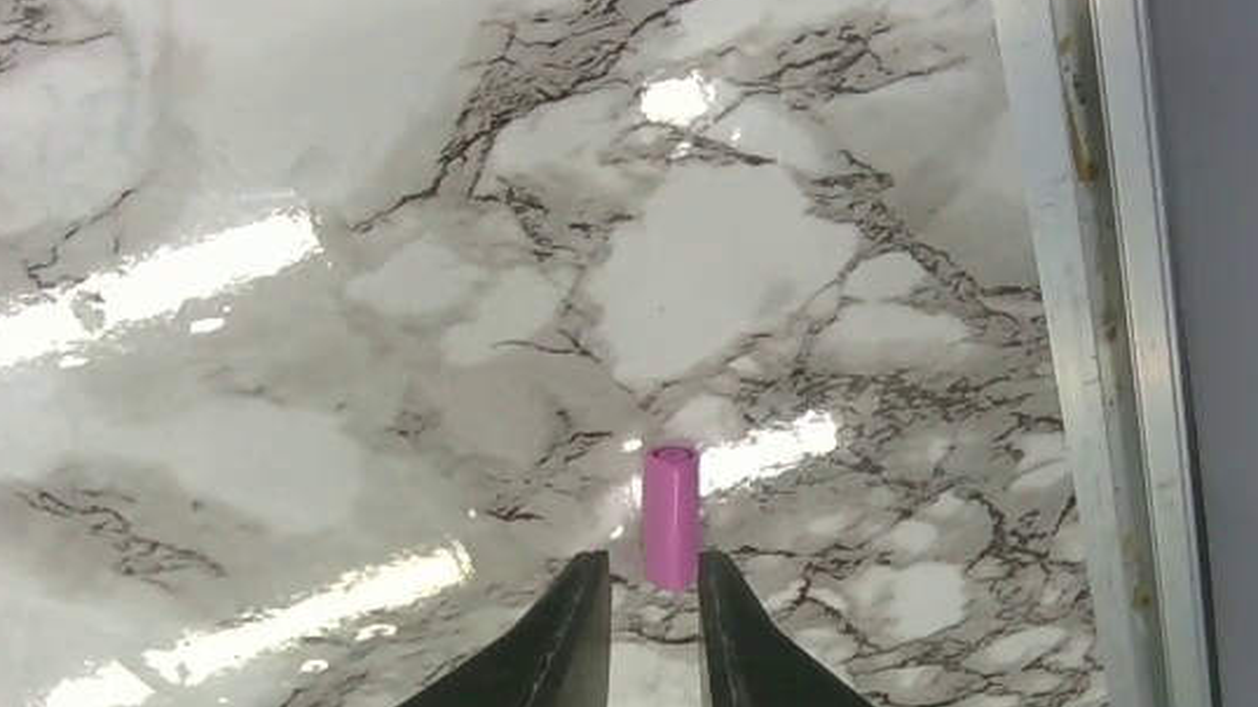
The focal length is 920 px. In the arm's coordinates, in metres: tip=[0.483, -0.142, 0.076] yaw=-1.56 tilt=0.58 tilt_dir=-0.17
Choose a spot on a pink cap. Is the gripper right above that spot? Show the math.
Pink cap: pixel (671, 467)
Going straight down, the gripper lands at: (631, 462)
Offset right in the picture ≈ 0.008 m
Offset up in the picture ≈ 0.000 m
Picture right, in the arm's axes = (cos(yaw), sin(yaw)) = (cos(-1.56), sin(-1.56)) = (0.011, -1.000)
Picture up, in the arm's axes = (-sin(yaw), cos(yaw)) = (1.000, 0.011)
Move = offset right × picture right + offset up × picture up = 0.008 × (0.011, -1.000) + 0.000 × (1.000, 0.011) = (0.000, -0.008) m
New position = tip + move = (0.483, -0.142) + (0.000, -0.008) = (0.483, -0.150) m
Distance to move = √(0.000² + (-0.008)²) = 0.008 m
Lined up (within 0.02 m)? 0.008 < 0.02, so yes
